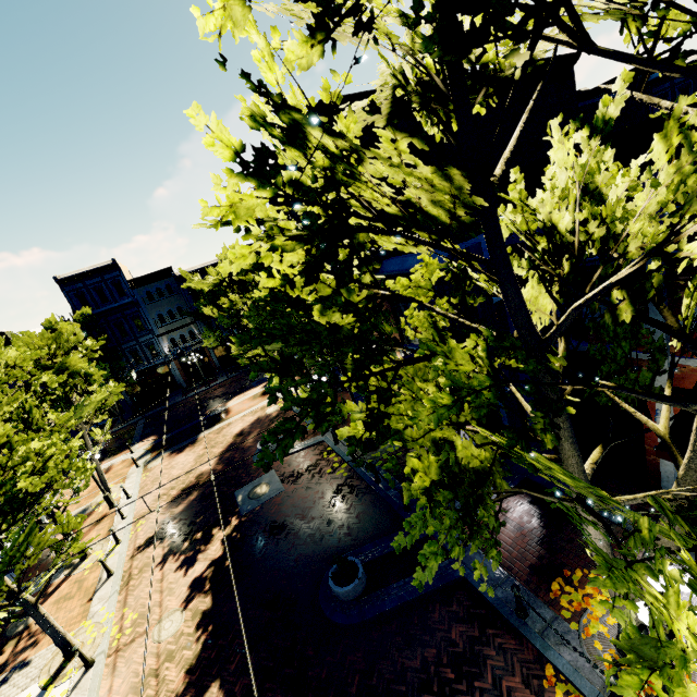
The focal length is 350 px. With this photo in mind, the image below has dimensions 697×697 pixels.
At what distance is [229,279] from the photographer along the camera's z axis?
23.8 metres

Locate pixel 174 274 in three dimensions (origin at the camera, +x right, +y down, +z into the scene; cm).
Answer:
(-1773, -750, 3556)

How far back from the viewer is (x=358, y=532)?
476 inches

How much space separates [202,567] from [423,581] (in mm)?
12019

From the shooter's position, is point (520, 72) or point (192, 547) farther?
point (192, 547)

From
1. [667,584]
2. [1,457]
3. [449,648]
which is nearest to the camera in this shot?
[667,584]

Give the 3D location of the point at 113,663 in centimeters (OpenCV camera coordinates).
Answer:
(-709, 953, 1053)

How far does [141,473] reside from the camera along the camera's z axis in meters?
21.9

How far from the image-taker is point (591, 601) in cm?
789

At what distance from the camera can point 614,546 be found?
29.0 feet

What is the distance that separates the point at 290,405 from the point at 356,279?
234cm

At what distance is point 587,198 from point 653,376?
322cm

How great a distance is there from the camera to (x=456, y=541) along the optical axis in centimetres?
467

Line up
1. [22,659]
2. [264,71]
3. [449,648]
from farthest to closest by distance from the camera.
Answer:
[22,659], [449,648], [264,71]

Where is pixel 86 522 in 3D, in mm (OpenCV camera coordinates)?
(-13904, 9221, 18500)

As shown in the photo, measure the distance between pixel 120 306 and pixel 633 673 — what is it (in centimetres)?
4091

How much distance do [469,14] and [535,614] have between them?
35.8 feet

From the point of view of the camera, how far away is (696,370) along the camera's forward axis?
26.1 ft

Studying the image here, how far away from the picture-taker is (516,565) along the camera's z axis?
362 inches

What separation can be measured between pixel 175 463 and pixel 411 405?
20999mm

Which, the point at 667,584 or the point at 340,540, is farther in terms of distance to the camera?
the point at 340,540

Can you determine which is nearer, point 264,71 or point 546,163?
point 264,71

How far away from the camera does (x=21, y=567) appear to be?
9953 mm
